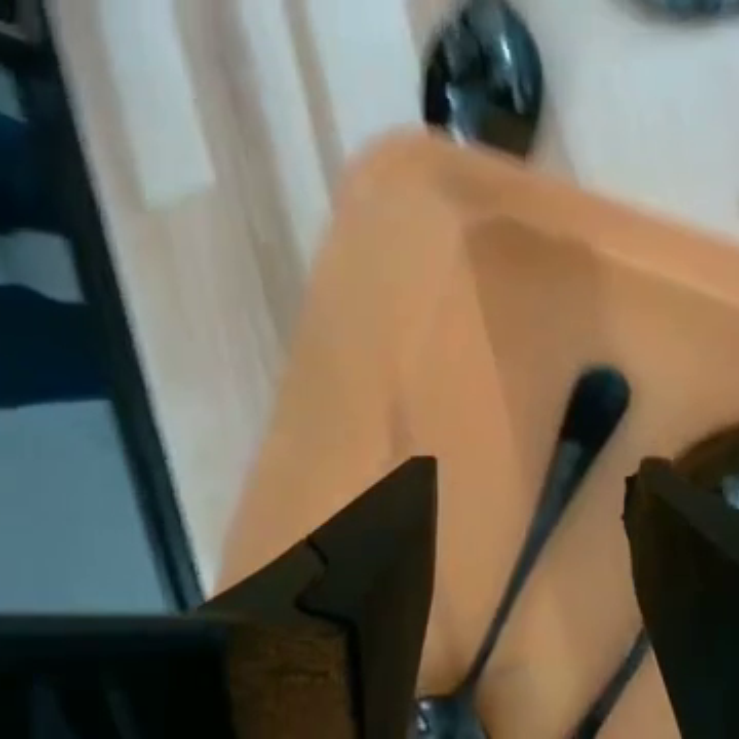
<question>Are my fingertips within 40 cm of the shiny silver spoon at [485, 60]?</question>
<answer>yes</answer>
